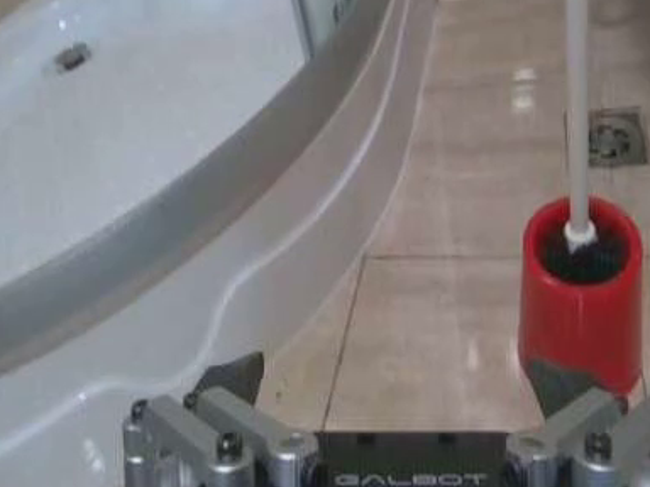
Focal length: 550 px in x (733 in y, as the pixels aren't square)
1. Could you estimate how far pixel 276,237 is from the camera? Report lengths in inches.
21.1 inches
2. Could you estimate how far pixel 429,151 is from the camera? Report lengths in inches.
25.7 inches
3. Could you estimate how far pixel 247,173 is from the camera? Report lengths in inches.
20.1 inches
